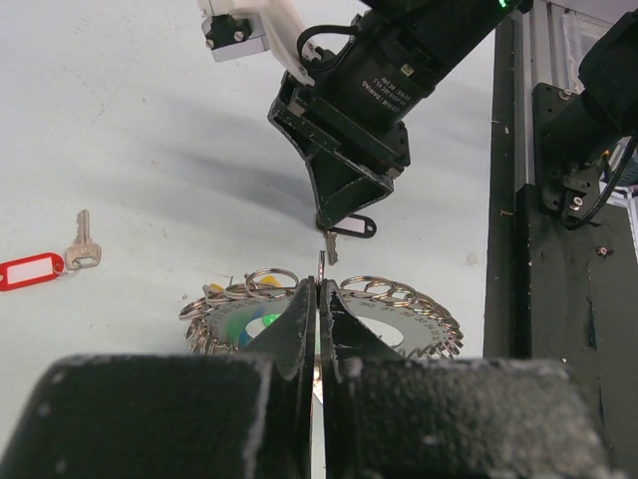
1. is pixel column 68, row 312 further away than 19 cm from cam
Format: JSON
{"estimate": true}
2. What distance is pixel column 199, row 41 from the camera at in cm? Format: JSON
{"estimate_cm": 43.7}
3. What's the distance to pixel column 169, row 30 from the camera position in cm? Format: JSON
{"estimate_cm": 43.6}
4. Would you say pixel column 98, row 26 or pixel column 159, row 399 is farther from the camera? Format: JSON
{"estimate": "pixel column 98, row 26"}
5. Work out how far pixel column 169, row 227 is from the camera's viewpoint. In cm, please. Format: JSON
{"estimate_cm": 33.0}
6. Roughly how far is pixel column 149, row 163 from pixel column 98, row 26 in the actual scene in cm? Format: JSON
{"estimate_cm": 19.5}
